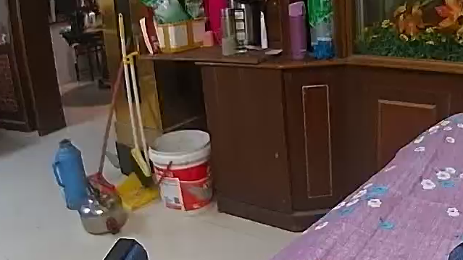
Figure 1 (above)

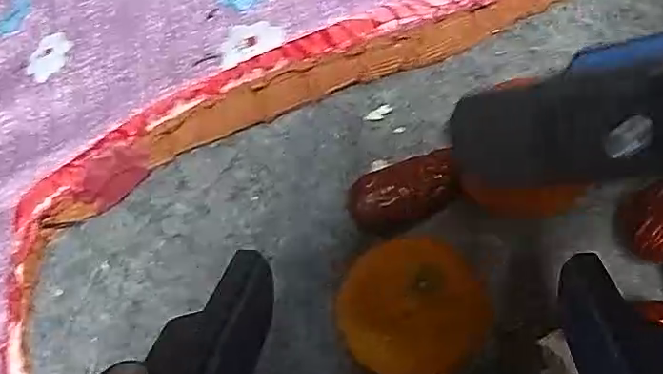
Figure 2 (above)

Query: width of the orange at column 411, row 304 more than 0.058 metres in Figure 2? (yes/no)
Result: no
